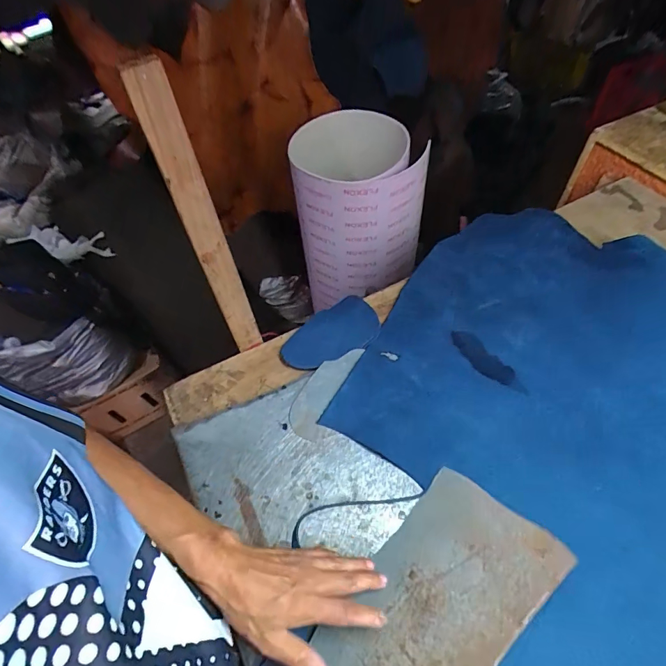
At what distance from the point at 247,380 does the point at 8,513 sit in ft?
1.278

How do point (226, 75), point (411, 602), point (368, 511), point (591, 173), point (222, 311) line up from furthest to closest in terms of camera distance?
point (226, 75), point (591, 173), point (222, 311), point (368, 511), point (411, 602)

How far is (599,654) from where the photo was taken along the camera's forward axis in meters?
0.397

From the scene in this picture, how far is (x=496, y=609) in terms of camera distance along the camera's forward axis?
0.387m

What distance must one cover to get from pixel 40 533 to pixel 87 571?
0.148ft

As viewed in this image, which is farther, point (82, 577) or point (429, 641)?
point (429, 641)

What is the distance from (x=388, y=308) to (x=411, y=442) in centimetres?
23.6

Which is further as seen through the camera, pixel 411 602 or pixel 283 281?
pixel 283 281

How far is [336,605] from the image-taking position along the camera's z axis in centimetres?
37.9

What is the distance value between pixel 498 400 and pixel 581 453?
0.119m

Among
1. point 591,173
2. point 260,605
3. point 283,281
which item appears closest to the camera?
point 260,605

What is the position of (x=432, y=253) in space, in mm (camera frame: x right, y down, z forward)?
(177, -142, 723)

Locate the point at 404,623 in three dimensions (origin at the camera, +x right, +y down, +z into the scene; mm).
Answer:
(69, 282, 394)

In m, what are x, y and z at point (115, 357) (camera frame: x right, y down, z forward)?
(-0.719, 0.080, 1.342)

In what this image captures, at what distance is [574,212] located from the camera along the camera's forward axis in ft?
2.618

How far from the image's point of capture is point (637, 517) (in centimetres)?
48.2

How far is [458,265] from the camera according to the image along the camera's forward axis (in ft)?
2.268

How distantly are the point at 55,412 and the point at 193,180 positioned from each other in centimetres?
25.1

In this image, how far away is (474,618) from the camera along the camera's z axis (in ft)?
1.260

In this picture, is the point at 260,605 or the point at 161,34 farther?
the point at 161,34

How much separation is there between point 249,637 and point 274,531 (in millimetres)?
125

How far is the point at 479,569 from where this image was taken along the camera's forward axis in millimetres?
418

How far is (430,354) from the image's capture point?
1.966ft
